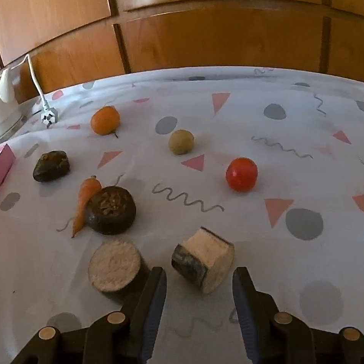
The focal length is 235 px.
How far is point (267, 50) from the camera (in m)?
0.34
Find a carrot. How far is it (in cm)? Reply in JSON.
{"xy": [86, 197], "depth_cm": 18.5}
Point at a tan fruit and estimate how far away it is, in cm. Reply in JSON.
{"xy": [181, 141], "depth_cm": 22.7}
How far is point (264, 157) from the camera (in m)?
0.22
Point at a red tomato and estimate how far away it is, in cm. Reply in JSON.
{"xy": [241, 173], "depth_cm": 17.9}
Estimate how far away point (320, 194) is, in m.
0.18
